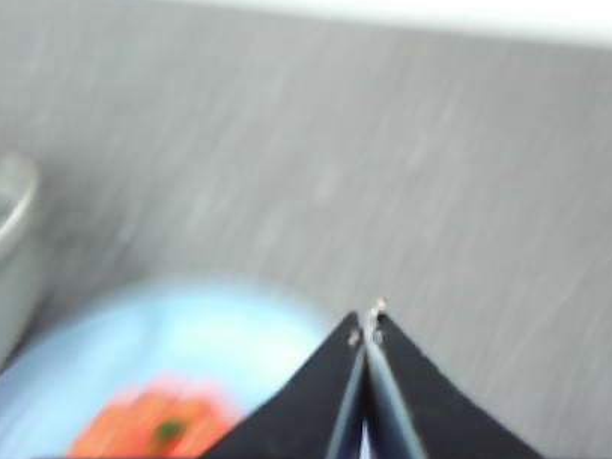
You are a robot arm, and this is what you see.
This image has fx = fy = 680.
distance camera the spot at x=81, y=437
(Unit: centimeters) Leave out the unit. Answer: 29.7
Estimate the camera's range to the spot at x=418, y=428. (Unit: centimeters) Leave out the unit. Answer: 8.5
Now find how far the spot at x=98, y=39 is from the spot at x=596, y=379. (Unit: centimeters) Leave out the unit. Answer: 56.3
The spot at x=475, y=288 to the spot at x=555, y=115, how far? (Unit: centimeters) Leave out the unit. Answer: 23.1
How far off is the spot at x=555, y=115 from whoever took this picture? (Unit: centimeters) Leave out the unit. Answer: 57.4
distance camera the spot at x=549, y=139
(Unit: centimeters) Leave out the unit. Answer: 54.6
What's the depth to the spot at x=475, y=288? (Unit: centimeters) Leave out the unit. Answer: 42.4
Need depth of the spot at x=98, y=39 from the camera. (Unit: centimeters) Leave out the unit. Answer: 69.6
